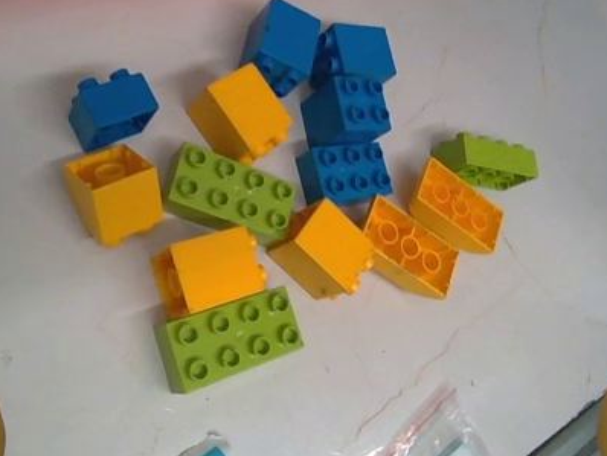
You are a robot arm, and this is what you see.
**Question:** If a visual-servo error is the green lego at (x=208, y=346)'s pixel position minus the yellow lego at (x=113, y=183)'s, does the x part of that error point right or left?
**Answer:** Right

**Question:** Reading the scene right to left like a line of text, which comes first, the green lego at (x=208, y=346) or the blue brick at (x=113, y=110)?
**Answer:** The green lego

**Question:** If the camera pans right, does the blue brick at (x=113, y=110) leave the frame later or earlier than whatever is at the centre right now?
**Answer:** Earlier

